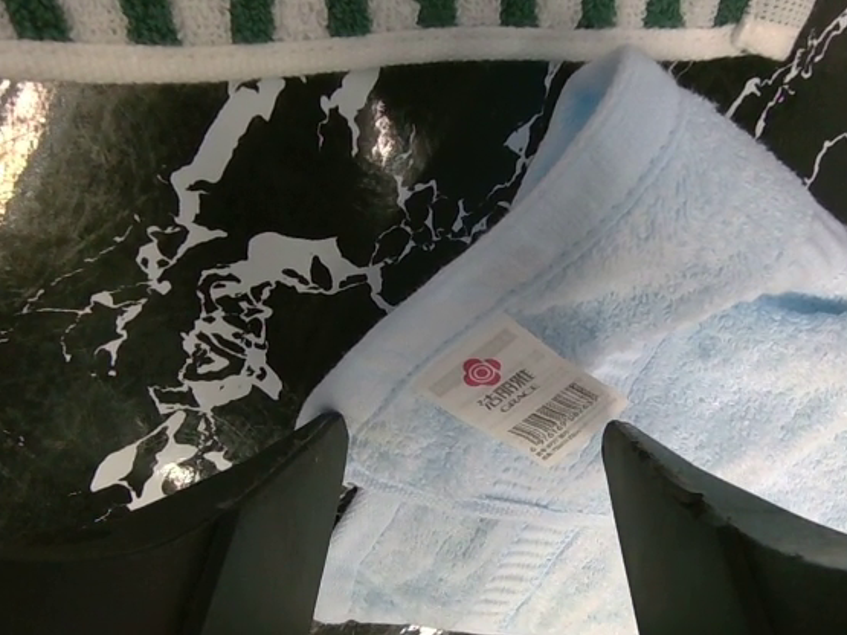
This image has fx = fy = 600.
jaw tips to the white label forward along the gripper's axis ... 9 millimetres.
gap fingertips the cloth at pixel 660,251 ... 63 millimetres.
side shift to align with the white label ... 7 millimetres to the right.
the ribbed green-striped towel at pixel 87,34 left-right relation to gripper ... Left.
